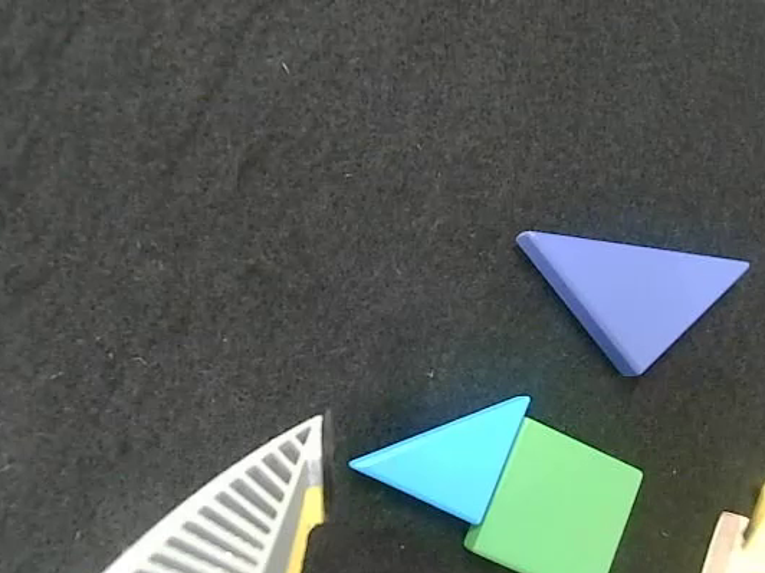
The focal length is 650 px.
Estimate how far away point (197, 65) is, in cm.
15.8
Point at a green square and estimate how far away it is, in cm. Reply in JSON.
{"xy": [554, 506], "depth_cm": 15.7}
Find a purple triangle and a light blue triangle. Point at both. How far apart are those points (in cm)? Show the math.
Purple triangle: at (636, 295), depth: about 16.8 cm
Light blue triangle: at (446, 460), depth: about 15.3 cm
Offset across the image: about 6.4 cm
Depth offset = 16.8 - 15.3 = 1.5 cm
Distance = sqrt(offset across the image^2 + depth offset^2) = sqrt(6.4^2 + 1.5^2) = 6.6 cm
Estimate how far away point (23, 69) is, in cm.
15.1
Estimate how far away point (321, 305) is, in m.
0.159
